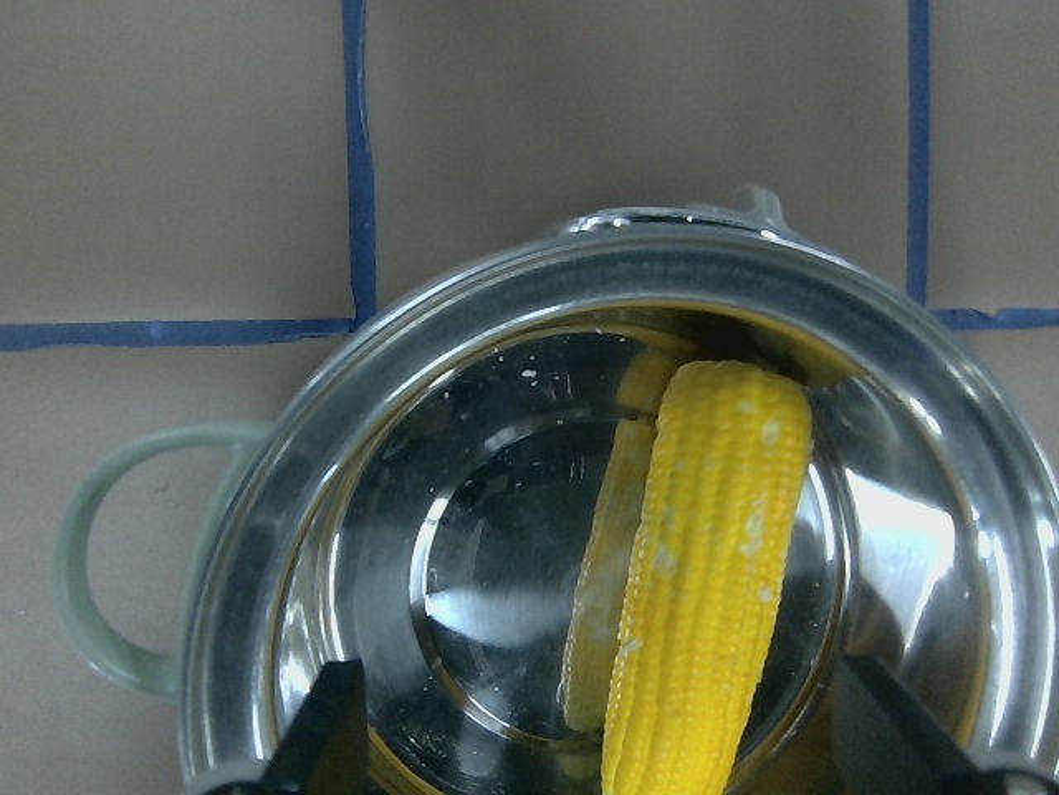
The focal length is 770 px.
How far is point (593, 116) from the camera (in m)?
0.320
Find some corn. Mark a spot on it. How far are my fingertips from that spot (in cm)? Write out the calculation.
Where the fingertips would meet: pixel (593, 675), depth: about 16.0 cm
Corn: pixel (730, 456), depth: about 24.7 cm
Ahead = object depth - fingertip depth = 24.7 - 16.0 = 8.7 cm
Right of the fingertips: about 5.1 cm
Down from the fingertips: about -3.9 cm
Total distance = sqrt(ahead^2 + right^2 + down^2) = sqrt(8.7^2 + 5.1^2 + (-3.9)^2) = 10.8 cm
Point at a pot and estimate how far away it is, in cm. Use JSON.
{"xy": [402, 525], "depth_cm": 28.2}
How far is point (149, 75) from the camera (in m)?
0.296
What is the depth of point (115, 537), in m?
0.312
